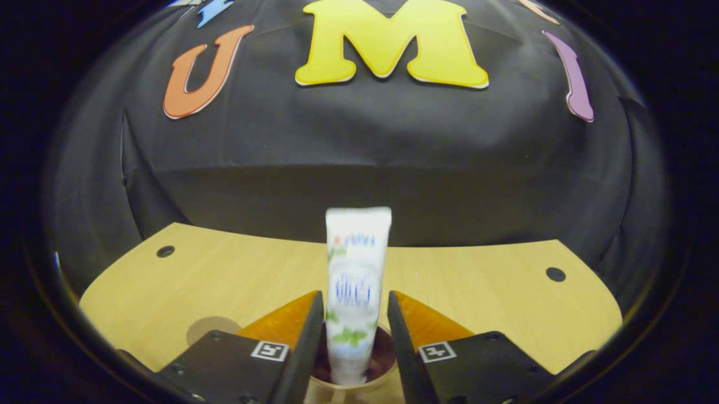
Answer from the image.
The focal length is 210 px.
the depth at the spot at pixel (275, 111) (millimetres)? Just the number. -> 381
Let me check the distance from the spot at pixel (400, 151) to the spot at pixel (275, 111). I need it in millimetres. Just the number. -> 265
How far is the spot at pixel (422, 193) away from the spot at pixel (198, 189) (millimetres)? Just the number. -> 552
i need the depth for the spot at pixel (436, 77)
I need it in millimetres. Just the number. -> 320
